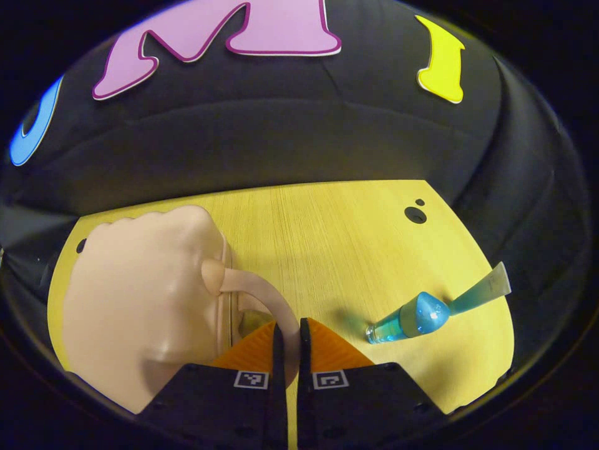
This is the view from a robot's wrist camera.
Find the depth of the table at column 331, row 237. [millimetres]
Roughly 371 mm.
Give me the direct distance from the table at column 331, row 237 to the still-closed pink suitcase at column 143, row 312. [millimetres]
Roughly 324 mm.
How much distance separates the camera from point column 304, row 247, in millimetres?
Roughly 355 mm.
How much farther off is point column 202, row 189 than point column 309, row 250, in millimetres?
Roughly 65 mm.
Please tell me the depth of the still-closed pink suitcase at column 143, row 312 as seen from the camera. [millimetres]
Roughly 102 mm.
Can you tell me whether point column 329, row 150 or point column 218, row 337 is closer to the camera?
Point column 218, row 337.
